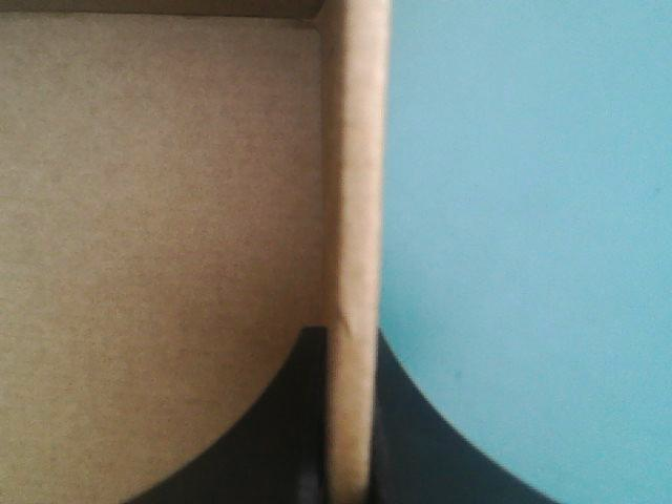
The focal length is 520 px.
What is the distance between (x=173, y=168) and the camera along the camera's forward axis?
16.6 cm

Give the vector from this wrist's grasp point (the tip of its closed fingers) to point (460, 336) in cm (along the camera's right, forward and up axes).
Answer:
(5.0, 9.1, -1.3)

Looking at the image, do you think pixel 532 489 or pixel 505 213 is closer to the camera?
pixel 532 489

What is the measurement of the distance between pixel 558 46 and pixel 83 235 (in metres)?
0.19

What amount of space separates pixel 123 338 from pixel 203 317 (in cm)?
2.8

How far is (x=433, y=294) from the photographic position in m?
0.21

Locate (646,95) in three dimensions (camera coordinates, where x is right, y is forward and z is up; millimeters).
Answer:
(126, 212, 54)

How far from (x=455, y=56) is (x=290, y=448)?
0.18 meters

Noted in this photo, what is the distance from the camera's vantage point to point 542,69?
0.21m

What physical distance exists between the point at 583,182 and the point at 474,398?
0.10 meters

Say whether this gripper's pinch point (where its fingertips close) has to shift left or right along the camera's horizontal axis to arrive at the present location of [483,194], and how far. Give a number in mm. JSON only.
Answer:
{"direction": "right", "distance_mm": 60}

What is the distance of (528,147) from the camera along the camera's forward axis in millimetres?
213

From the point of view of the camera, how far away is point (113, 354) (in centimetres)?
17.9

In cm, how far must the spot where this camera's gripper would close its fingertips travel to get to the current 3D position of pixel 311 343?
1.8

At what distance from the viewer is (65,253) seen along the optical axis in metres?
0.17

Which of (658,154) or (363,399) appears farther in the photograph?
(658,154)

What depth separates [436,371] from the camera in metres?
0.21

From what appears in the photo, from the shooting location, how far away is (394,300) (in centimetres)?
21.3

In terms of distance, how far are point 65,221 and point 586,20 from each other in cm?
20.8

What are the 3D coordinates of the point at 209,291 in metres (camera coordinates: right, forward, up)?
(-0.042, 0.174, -0.021)

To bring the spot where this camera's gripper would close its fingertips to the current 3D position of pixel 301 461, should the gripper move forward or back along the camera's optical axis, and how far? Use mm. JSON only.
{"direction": "back", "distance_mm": 54}

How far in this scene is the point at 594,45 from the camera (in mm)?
210

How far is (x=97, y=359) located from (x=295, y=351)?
0.352ft

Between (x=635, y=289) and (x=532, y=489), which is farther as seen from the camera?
(x=635, y=289)

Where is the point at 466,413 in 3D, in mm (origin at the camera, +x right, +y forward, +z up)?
(54, 214, -76)
